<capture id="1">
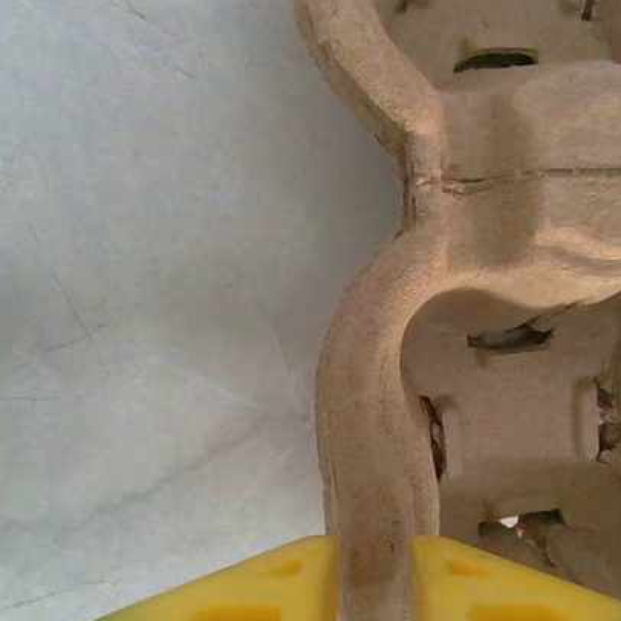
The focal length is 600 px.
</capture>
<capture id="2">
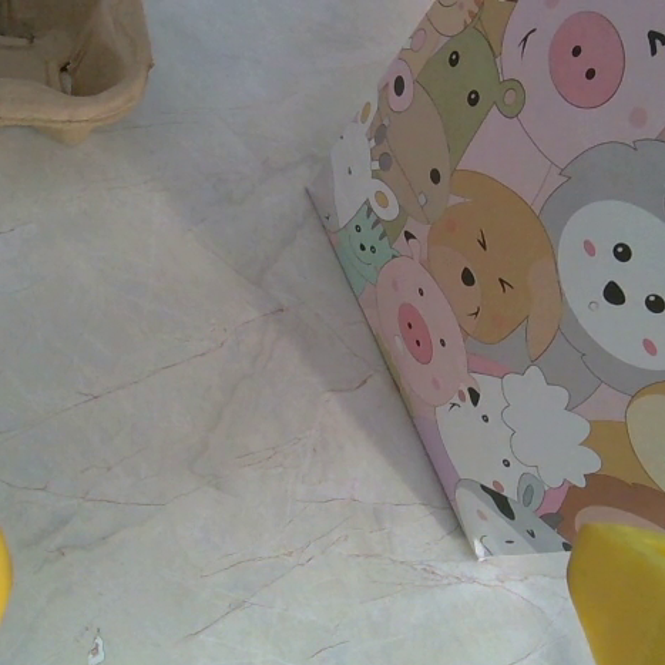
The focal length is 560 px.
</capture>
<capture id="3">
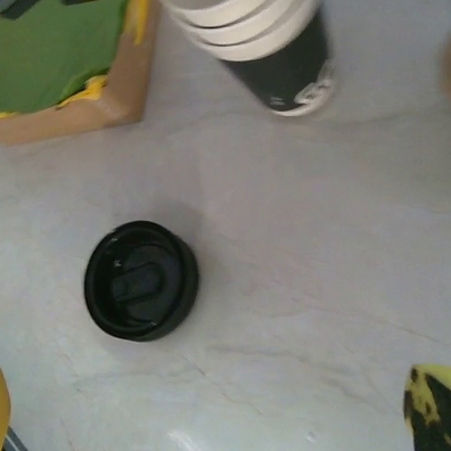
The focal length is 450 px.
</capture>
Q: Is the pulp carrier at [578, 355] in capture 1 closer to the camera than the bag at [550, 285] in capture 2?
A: yes
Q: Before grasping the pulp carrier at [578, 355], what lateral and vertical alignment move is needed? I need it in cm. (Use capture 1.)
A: 5.2 centimeters right and 0.3 centimeters up
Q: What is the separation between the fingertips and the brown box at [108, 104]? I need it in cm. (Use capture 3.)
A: 35.1 centimeters
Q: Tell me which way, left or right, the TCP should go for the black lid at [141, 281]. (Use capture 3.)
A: left
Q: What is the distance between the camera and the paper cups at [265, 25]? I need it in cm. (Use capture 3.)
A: 25.1 centimeters
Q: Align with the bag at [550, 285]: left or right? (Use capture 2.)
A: right
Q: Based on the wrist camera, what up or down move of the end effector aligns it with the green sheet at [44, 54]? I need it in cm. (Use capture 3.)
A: 2.4 centimeters up
